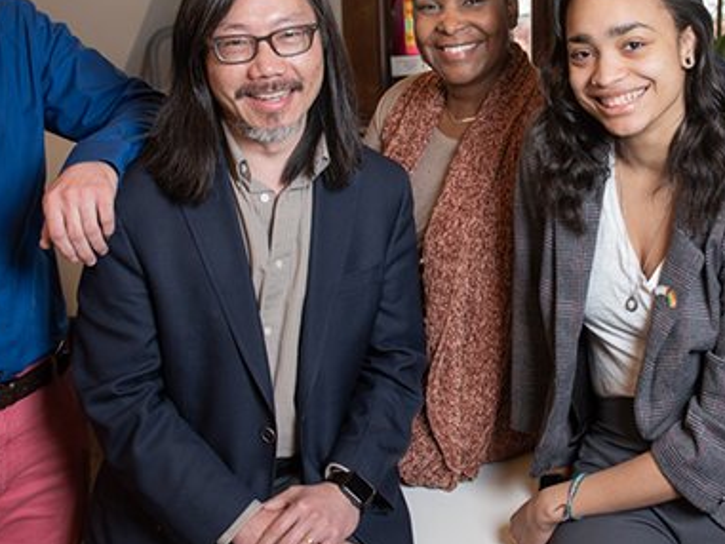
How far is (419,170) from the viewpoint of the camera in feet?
7.00

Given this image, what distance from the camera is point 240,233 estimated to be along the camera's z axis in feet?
5.53

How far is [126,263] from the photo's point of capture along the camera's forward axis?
1.65 m

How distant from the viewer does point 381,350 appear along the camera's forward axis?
72.1 inches

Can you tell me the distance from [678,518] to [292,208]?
771 millimetres

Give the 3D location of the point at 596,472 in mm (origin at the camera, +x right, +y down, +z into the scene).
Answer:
(377, 322, 1788)

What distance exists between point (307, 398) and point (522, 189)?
493 millimetres

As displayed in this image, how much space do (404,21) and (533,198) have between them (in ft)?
10.3

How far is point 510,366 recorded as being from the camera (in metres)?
2.00

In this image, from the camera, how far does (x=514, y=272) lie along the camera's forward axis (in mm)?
1885

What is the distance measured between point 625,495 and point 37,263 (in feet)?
3.38

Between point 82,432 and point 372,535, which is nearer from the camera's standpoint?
point 372,535

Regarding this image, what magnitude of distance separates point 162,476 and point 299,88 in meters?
0.61

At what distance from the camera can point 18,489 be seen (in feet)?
6.28

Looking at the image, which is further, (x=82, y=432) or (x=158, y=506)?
(x=82, y=432)

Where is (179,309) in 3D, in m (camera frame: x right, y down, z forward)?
(-0.27, 0.05, 1.67)

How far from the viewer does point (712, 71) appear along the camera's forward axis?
1.68 meters

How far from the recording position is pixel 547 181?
5.74ft

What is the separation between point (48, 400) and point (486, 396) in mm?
767

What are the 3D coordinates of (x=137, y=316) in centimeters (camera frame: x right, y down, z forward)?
(-33, 7, 167)
